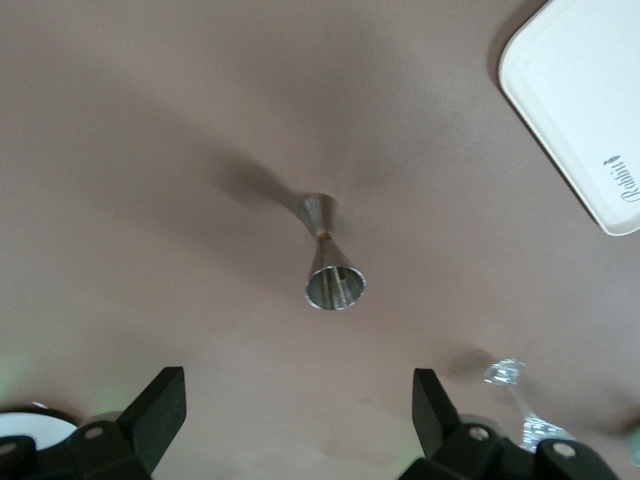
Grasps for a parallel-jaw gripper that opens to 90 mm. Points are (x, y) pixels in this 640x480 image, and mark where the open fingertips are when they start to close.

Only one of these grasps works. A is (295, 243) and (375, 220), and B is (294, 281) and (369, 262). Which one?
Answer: B

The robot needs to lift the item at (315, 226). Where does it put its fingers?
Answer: [[291, 277], [371, 258]]

